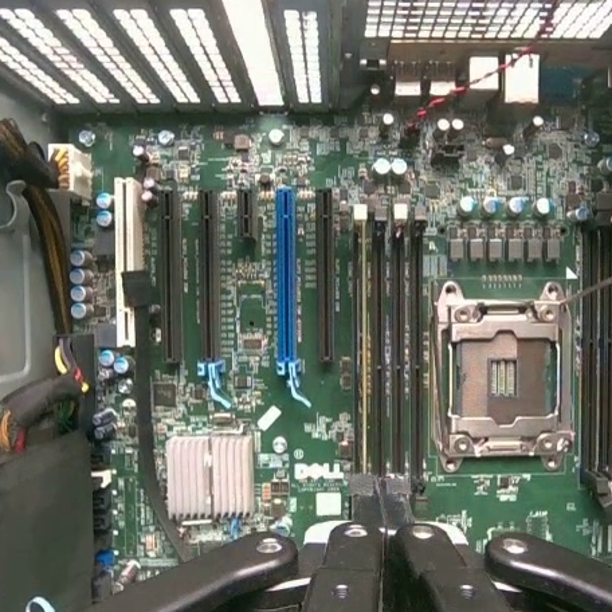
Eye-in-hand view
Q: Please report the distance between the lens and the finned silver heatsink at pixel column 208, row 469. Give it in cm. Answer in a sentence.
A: In this image, the depth of the finned silver heatsink at pixel column 208, row 469 is roughly 27.5 centimetres.
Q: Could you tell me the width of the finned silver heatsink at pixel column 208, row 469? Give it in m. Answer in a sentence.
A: Edge to edge, the finned silver heatsink at pixel column 208, row 469 spans 0.045 metres.
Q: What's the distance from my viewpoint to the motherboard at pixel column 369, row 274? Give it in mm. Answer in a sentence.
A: The motherboard at pixel column 369, row 274 appears at a camera distance of 282 millimetres.
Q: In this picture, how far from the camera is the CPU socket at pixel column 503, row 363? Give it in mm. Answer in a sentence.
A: From where the picture was taken, the CPU socket at pixel column 503, row 363 is about 285 millimetres away.
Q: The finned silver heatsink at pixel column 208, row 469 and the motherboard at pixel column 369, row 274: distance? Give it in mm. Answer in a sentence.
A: The finned silver heatsink at pixel column 208, row 469 and the motherboard at pixel column 369, row 274 sit about 133 millimetres from each other.
